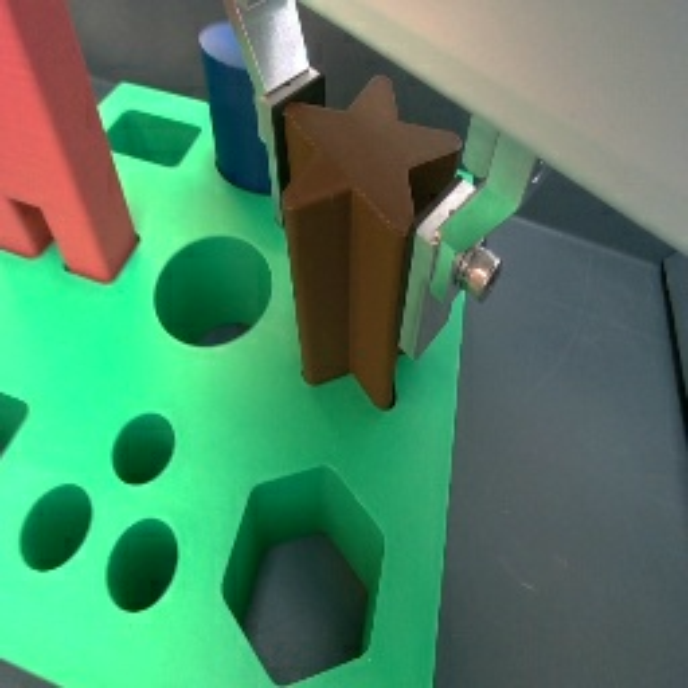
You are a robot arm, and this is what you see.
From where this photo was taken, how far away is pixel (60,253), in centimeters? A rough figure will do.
19 centimeters

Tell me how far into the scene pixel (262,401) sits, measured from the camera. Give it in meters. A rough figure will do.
0.16 meters

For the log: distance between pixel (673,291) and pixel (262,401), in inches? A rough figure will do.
11 inches

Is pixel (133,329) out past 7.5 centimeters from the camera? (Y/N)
Y

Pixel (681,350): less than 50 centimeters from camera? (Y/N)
Y

